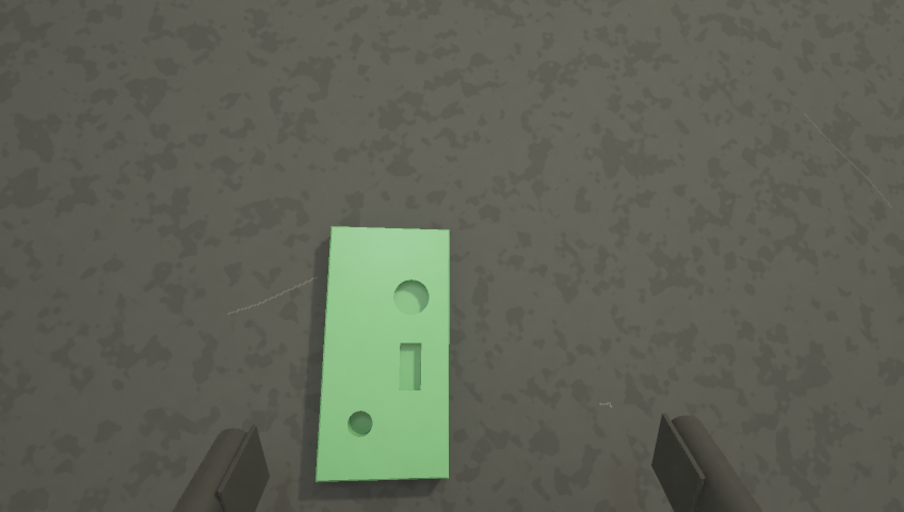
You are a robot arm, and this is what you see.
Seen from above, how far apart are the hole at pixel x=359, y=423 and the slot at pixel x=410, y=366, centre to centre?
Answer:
0.024 metres
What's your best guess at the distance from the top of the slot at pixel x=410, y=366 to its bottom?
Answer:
0.003 metres
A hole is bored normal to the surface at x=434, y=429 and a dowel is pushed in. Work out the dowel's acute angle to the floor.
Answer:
90 degrees
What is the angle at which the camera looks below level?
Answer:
76 degrees
